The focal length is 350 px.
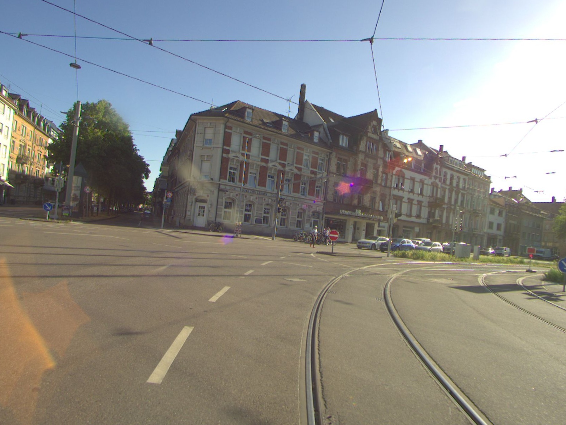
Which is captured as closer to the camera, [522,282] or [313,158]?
[522,282]

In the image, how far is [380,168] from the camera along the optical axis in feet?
166

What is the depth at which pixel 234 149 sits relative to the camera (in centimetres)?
3648

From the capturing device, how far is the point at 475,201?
71510 millimetres

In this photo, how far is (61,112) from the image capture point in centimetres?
3039

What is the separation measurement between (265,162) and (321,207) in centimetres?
990

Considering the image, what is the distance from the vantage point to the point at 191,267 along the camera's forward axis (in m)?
9.46

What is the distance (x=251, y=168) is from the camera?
37740mm

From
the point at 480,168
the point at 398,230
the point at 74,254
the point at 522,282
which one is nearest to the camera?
the point at 74,254

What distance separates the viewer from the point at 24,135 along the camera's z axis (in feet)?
204

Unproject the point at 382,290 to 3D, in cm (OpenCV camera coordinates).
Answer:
(262, 198, 927)

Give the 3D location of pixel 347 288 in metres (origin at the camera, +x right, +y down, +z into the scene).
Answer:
(1.65, 1.88, 8.99)

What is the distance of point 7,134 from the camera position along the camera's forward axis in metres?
54.6

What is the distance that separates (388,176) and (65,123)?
42439mm

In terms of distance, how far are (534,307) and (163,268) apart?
9735 mm

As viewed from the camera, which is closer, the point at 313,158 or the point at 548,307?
the point at 548,307

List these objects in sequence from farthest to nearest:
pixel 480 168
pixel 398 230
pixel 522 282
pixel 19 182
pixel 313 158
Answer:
1. pixel 480 168
2. pixel 19 182
3. pixel 398 230
4. pixel 313 158
5. pixel 522 282

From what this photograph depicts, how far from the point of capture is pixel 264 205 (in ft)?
128

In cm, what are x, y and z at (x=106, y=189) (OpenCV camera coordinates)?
(-2629, -328, 5126)

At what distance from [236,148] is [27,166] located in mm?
51717

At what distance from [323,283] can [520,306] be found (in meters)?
5.37

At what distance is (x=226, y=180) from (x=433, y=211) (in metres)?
41.3

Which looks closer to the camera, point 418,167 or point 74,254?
point 74,254
